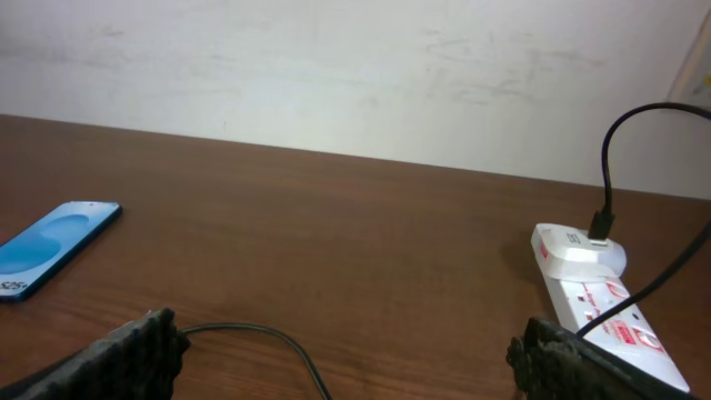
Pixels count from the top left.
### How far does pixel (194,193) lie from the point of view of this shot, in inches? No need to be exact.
Estimated at 19 in.

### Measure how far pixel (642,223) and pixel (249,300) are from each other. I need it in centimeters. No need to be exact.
Best guess: 52 cm.

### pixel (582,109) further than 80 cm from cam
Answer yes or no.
No

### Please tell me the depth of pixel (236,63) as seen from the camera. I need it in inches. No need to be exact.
Around 24 in.

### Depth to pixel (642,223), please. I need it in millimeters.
Around 489 mm.

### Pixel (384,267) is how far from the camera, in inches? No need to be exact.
15 in, roughly.

